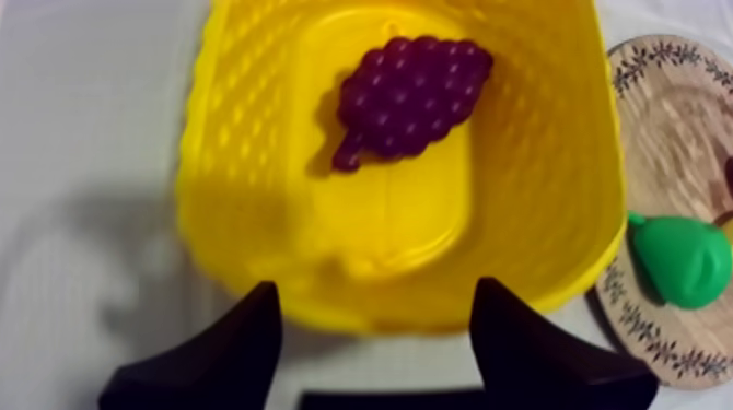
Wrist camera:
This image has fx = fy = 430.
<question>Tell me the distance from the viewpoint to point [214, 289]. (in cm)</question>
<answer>In camera coordinates, point [214, 289] has a depth of 25.5 cm.</answer>
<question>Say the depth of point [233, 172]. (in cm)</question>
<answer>Along the camera's viewing axis, point [233, 172] is 19.6 cm out.</answer>
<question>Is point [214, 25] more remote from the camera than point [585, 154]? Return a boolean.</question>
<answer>false</answer>
